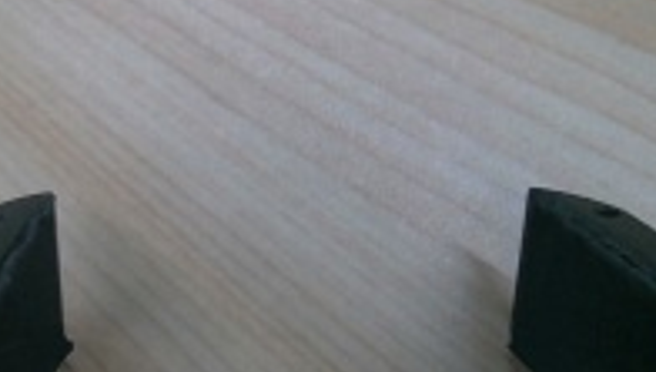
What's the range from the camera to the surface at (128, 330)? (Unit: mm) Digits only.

106

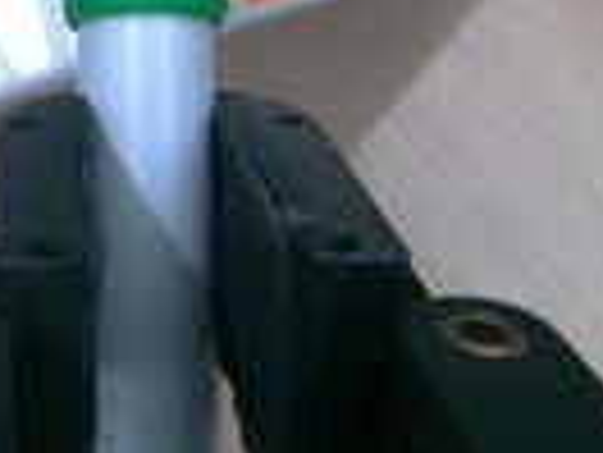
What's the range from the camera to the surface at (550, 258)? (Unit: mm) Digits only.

288

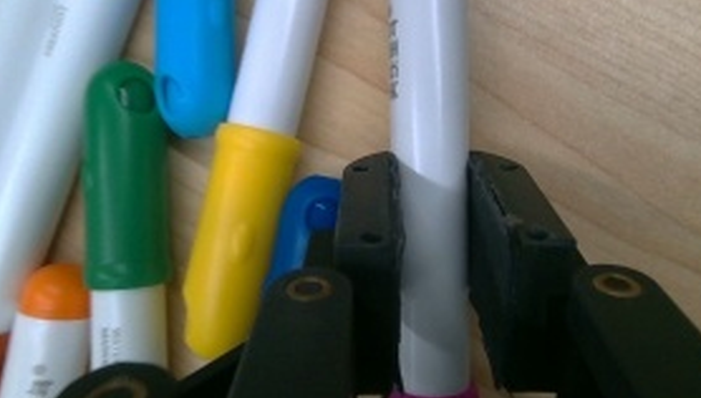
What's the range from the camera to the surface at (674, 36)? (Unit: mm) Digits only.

108

